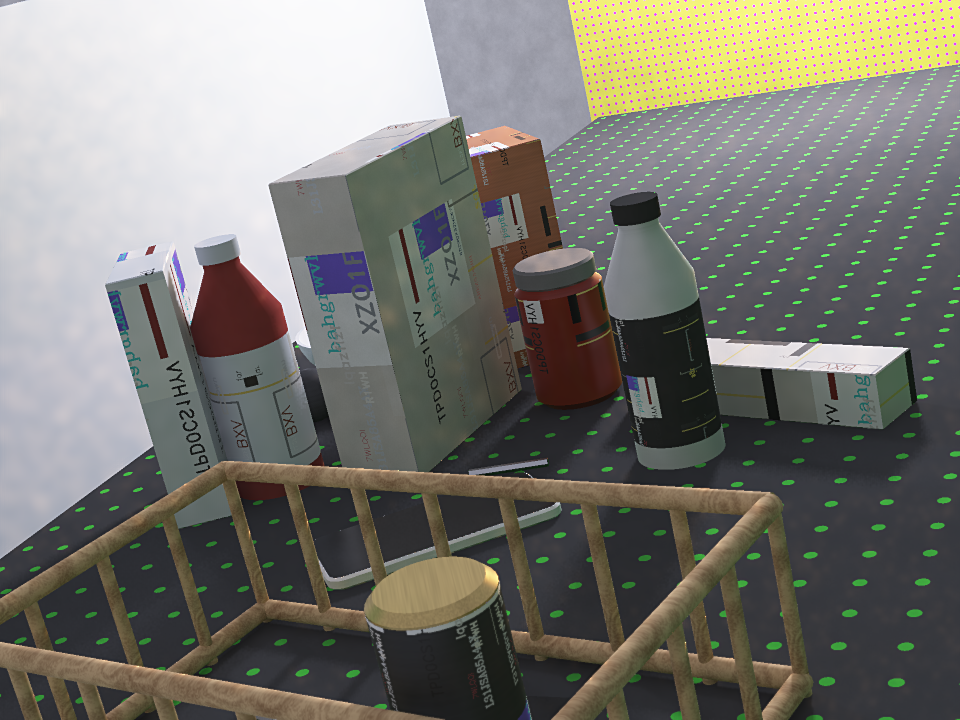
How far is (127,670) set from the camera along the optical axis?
65.4 centimetres

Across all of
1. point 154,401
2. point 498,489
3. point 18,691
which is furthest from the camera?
point 154,401

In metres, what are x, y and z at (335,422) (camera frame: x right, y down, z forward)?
(-0.101, 0.044, 1.084)

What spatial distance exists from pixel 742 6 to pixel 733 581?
1634 mm

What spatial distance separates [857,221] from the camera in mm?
1448

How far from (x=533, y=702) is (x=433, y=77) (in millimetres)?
1717

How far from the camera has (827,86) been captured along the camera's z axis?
212.4 cm

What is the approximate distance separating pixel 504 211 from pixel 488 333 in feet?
0.372

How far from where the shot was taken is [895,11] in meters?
2.077

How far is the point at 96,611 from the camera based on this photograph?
975 mm

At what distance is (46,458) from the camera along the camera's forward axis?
1.513m

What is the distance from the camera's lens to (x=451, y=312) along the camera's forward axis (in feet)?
3.648

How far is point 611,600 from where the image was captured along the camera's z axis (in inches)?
29.67

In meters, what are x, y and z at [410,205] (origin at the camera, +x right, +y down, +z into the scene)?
(-0.048, -0.107, 1.070)

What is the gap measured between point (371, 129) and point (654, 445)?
4.142 ft

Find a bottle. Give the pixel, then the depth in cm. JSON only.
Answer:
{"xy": [250, 368], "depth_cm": 106.6}

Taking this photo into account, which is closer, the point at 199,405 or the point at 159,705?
the point at 159,705

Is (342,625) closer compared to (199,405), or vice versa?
(342,625)
